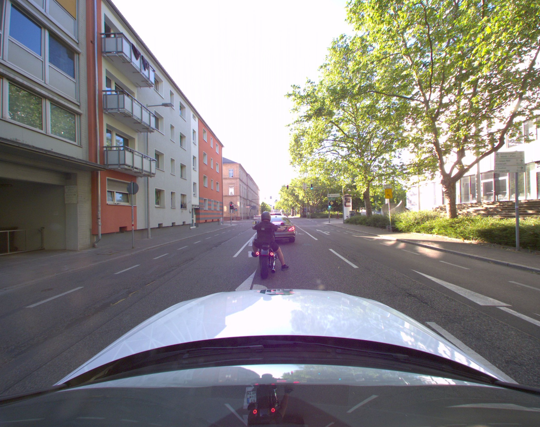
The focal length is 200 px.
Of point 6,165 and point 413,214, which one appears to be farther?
point 413,214

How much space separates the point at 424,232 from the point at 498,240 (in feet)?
13.2

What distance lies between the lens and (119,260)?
296 inches

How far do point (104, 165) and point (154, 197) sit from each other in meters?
4.36

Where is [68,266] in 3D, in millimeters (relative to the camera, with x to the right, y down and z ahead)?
(-6593, 1721, 6497)

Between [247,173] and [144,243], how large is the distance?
5003 cm

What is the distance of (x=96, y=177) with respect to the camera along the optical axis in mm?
9588

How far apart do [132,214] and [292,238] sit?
9.52 m

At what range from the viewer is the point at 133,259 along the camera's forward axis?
7656 millimetres

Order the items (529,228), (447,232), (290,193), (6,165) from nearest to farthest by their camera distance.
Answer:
(6,165), (529,228), (447,232), (290,193)

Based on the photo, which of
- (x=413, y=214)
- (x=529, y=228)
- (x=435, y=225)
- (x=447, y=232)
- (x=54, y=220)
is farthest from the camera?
(x=413, y=214)

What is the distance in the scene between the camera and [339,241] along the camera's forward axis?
34.7 ft

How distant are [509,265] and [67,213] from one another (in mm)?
16293

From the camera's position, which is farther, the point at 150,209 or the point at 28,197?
the point at 150,209

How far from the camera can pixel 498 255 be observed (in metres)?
6.66

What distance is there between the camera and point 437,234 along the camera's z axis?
1107cm

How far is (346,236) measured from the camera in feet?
42.7

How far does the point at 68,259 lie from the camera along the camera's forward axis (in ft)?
24.1

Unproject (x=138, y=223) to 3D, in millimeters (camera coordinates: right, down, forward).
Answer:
(-8328, 672, 12472)

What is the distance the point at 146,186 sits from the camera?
1326cm

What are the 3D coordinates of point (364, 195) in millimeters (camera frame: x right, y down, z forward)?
(9423, -1715, 20997)

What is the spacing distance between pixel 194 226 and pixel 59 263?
15.1 meters
